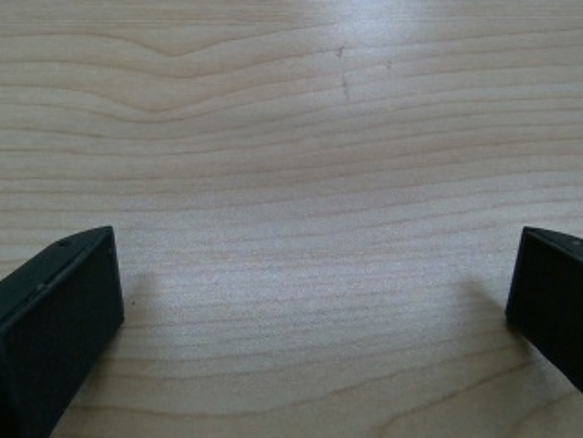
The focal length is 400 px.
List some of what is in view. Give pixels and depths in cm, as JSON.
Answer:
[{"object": "table", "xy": [276, 137], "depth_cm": 12.3}]

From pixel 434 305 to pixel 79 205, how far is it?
10.1 centimetres

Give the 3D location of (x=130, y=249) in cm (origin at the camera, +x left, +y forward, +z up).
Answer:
(4.4, 10.5, -0.8)

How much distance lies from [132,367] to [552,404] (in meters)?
0.098

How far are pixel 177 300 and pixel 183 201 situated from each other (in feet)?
0.093

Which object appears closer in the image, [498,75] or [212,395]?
[212,395]

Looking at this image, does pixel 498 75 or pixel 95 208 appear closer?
pixel 95 208

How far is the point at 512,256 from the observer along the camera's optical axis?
108 mm

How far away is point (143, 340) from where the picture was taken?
3.74 inches

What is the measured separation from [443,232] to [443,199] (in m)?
0.011

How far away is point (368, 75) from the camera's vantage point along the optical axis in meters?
0.136

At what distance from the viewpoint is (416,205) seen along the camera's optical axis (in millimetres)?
114

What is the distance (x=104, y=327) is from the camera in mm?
78

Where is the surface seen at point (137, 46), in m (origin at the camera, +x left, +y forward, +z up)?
(0.055, 0.138, 0.062)

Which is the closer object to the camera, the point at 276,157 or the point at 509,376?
the point at 509,376

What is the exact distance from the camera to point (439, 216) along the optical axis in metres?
0.113

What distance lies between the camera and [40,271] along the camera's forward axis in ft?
0.214

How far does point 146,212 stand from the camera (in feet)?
0.360
